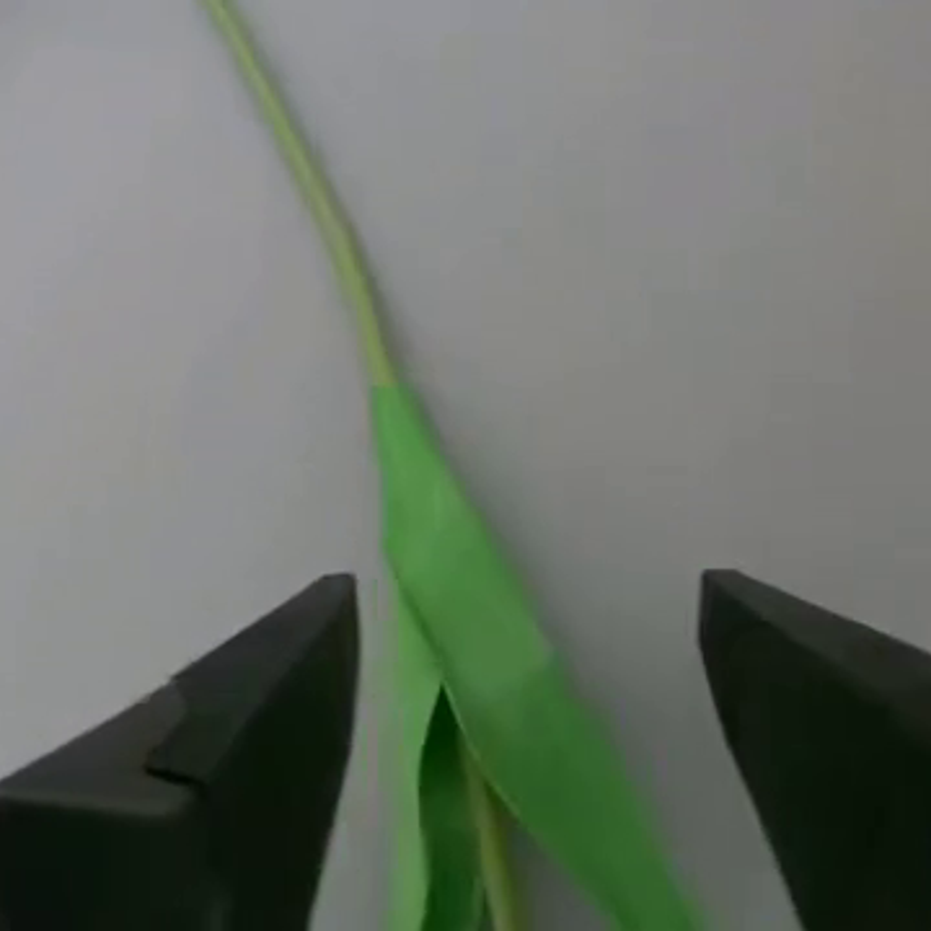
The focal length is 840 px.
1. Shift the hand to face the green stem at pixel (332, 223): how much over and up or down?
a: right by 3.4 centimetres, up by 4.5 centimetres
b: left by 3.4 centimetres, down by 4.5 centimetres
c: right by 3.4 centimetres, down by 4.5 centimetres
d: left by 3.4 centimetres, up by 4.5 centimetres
d
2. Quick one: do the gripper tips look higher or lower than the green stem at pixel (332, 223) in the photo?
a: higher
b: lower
b
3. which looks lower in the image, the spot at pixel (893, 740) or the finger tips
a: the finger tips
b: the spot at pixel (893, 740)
b
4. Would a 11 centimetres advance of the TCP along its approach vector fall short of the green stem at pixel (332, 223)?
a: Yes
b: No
b
